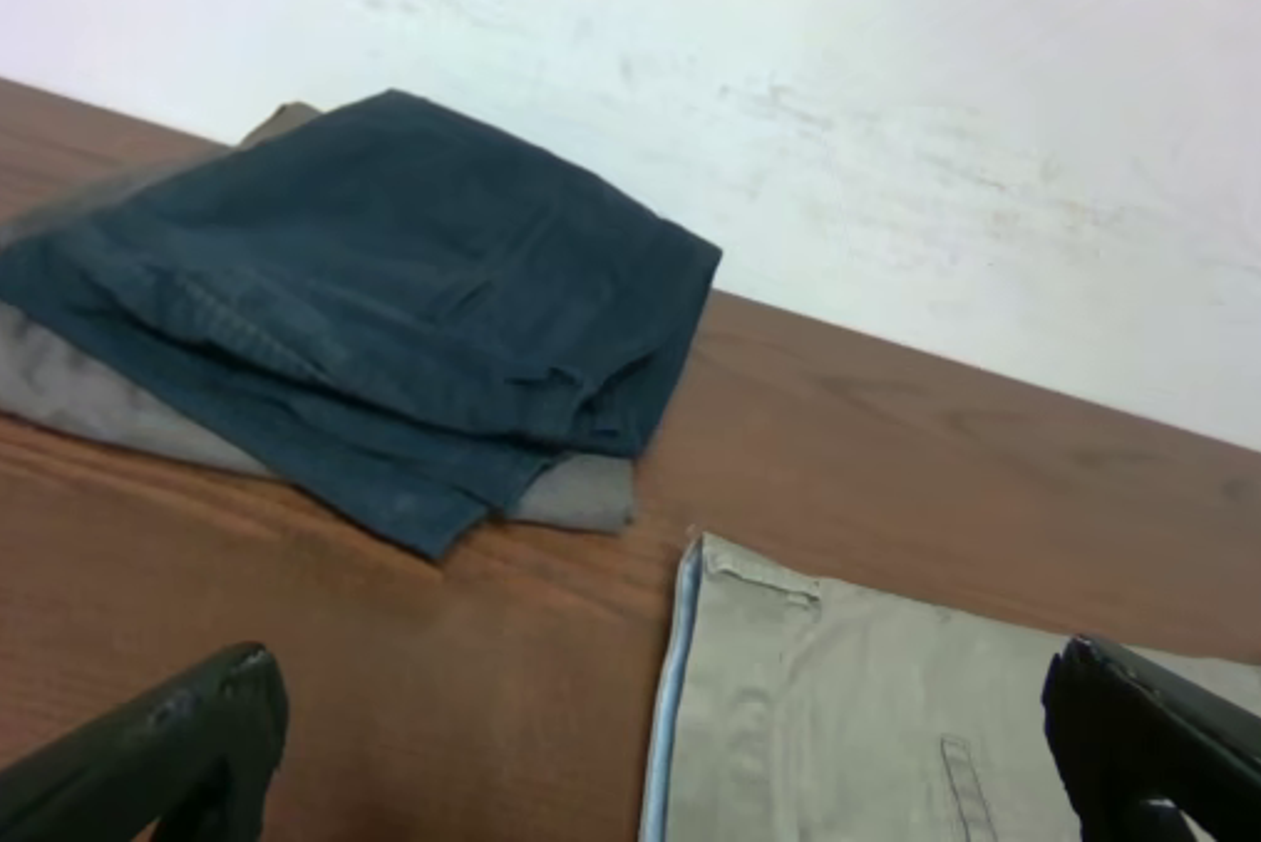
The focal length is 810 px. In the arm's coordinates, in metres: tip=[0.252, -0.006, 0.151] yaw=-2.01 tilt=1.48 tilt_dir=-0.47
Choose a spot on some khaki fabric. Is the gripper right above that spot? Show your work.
Khaki fabric: pixel (857, 721)
Where the gripper would land: below the picture
Offset right in the picture ≈ 0.133 m
Offset up in the picture ≈ 0.138 m
Picture right, in the arm's axes = (cos(yaw), sin(yaw)) = (cos(-2.01), sin(-2.01)) = (-0.425, -0.905)
Picture up, in the arm's axes = (-sin(yaw), cos(yaw)) = (0.905, -0.425)
Move = offset right × picture right + offset up × picture up = 0.133 × (-0.425, -0.905) + 0.138 × (0.905, -0.425) = (0.068, -0.179) m
New position = tip + move = (0.252, -0.006) + (0.068, -0.179) = (0.320, -0.185) m
Distance to move = √(0.068² + (-0.179)²) = 0.191 m
Lined up (within 0.02 m)? 0.191 ≥ 0.02, so no
